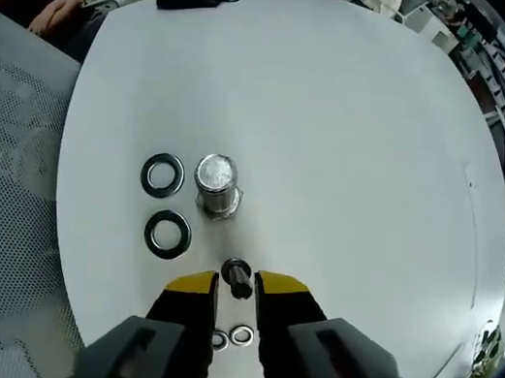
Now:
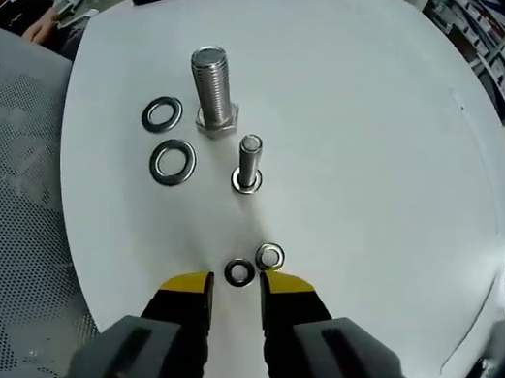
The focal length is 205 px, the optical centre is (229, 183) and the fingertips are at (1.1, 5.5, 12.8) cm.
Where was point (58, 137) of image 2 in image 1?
[60, 129]
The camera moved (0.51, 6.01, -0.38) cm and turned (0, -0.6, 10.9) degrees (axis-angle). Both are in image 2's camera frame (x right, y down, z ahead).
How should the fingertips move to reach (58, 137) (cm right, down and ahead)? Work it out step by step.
Same point in image 1: (60, 129)
Lens distortion: too large to triangulate
Depth by eye ~ 18.4 cm
Right of the camera ~ -21.5 cm
Down from the camera ~ -5.8 cm
From the fingertips = (right, down, depth) - fingertips = (-21.5, -5.8, 18.4) - (1.1, 5.5, 12.8) = (-22.6, -11.3, 5.6) cm
Between the fingers? no
